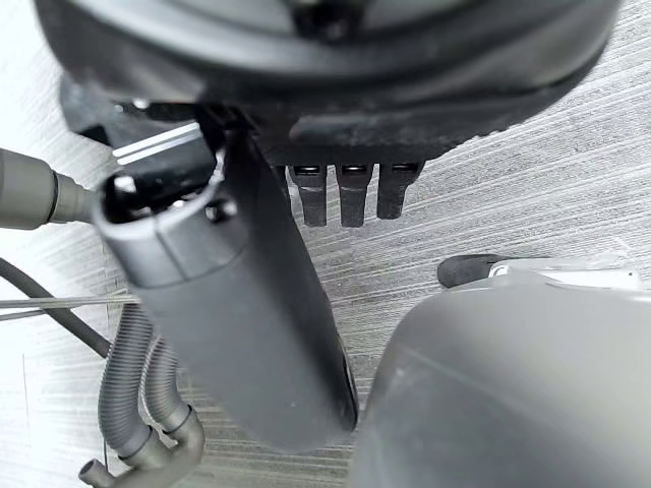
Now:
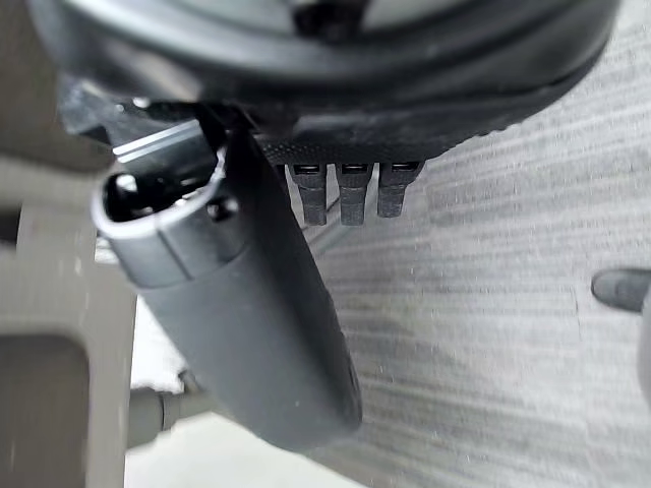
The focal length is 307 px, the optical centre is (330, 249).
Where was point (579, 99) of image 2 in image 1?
hidden
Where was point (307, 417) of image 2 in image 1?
on the gripper
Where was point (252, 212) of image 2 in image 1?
on the gripper
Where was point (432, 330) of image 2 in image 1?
[367, 350]
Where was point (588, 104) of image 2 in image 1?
hidden
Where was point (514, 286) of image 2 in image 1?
[431, 294]
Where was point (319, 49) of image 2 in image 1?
on the gripper
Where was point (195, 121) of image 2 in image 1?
on the gripper
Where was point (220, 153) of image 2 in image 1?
on the gripper
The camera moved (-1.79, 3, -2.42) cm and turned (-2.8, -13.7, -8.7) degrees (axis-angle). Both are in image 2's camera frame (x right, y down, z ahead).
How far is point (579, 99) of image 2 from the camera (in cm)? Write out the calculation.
Match in image 1: hidden, so can't triangulate
Depth by eye ≈ 50.6 cm
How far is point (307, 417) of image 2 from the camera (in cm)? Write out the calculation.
Match in image 1: it moves with the camera, so can't triangulate
Depth by eye ≈ 6.8 cm
